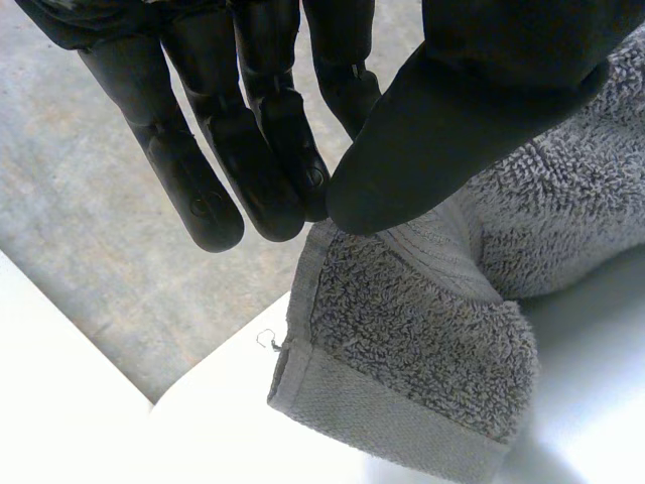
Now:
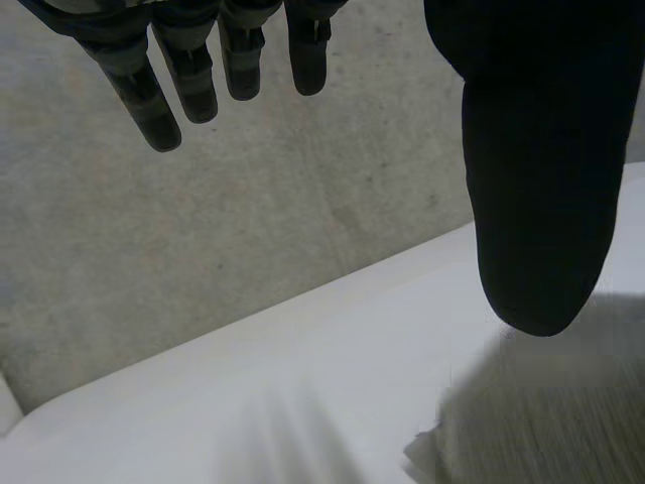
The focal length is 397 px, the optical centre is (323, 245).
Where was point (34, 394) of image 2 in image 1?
[156, 383]
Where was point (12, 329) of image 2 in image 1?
[114, 327]
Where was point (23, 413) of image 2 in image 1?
[153, 402]
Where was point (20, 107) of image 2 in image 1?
[46, 103]
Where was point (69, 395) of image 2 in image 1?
[187, 376]
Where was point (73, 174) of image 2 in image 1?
[118, 158]
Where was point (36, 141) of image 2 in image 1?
[73, 134]
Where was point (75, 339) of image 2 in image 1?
[174, 322]
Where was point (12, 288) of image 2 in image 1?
[101, 288]
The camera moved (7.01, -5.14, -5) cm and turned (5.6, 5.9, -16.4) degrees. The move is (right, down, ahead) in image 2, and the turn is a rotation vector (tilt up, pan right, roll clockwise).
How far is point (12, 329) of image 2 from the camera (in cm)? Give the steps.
Match in image 1: (114, 327)
Lens distortion: small
Corrected for the turn = (114, 327) rotated by (-5.6, -5.9, 16.4) degrees = (32, 300)
Shift in y = 300 - 329 = -29 px
Pixels from centre = 300 - 245 = 55 px
Depth = (focal length * move down - pixels from centre * move ahead) / shift = (397 * (-5.14) - 55 * (-5)) / (-29) = (-2040.58 - (-275)) / (-29) = -1765.58 / (-29) = 60.9 cm
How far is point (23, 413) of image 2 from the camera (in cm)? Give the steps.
Match in image 1: (153, 402)
Lens distortion: small
Corrected for the turn = (153, 402) rotated by (-5.6, -5.9, 16.4) degrees = (46, 392)
Shift in x = 46 - 23 = 23 px
Pixels from centre = 46 - 323 = -277 px
Depth = (focal length * move right - pixels from centre * move ahead) / shift = (397 * 7.01 - (-277) * (-5)) / 23 = (2782.97 - 1385) / 23 = 1397.97 / 23 = 60.8 cm
